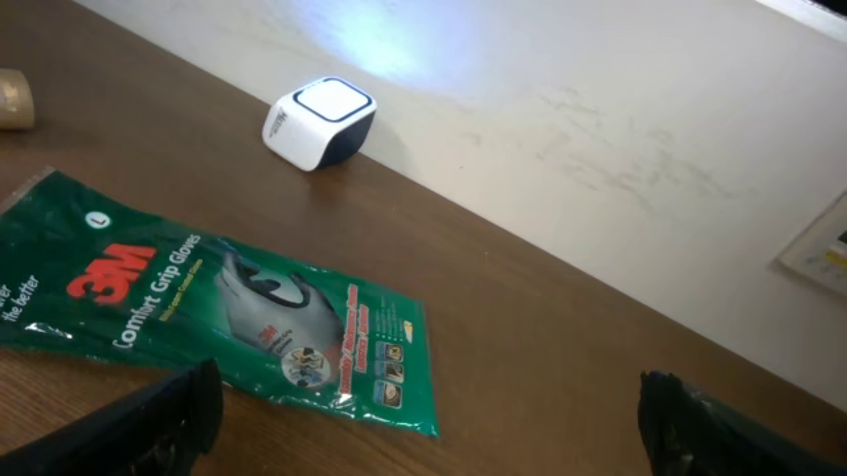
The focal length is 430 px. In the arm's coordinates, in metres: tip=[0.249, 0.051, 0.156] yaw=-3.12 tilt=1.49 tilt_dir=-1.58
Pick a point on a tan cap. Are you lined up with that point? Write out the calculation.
Tan cap: pixel (19, 113)
Where the gripper would land, going straight down: below the picture
Gap right in the picture ≈ -0.305 m
Gap up in the picture ≈ 0.288 m
Picture right, in the arm's axes = (cos(yaw), sin(yaw)) = (cos(-3.12), sin(-3.12)) = (-1.000, -0.022)
Picture up, in the arm's axes = (-sin(yaw), cos(yaw)) = (0.022, -1.000)
Move = gap right × picture right + gap up × picture up = -0.305 × (-1.000, -0.022) + 0.288 × (0.022, -1.000) = (0.311, -0.281) m
New position = tip + move = (0.249, 0.051) + (0.311, -0.281) = (0.560, -0.230) m
Distance to move = √(0.311² + (-0.281)²) = 0.419 m
Lined up (within 0.02 m)? 0.419 ≥ 0.02, so no
